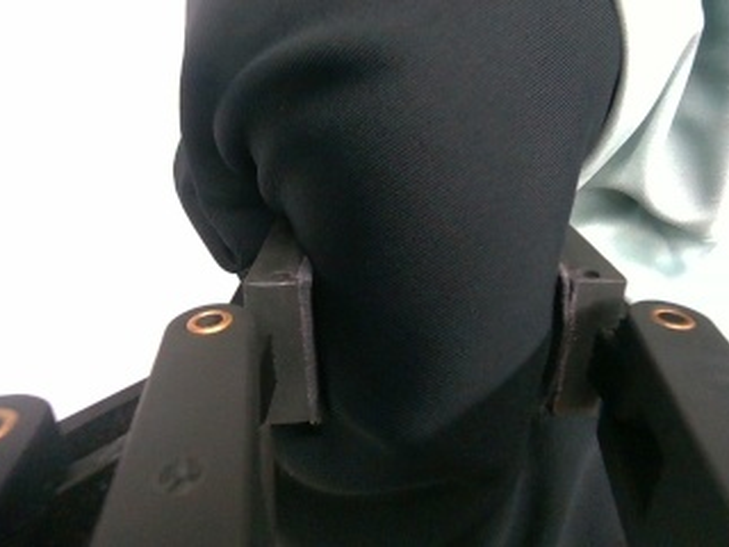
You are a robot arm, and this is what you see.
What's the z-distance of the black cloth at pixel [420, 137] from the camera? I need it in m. 0.075
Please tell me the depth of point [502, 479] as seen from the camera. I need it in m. 0.091
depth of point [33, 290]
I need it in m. 0.131
